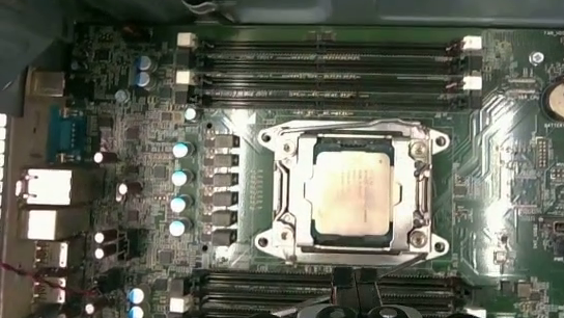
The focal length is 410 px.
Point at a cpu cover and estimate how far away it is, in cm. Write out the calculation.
Pixel: (406, 186)
Opposite edges: (274, 192), (431, 194)
Size in pixels = √((431 - 274)² + (194 - 192)²) = 157 px
Real size ≈ 8.2 cm
Depth = focal length · real size / size in pixels = 410 · 8.2 / 157 = 21.4 cm
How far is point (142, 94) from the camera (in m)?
0.23
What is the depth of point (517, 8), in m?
0.20
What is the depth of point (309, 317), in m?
0.12
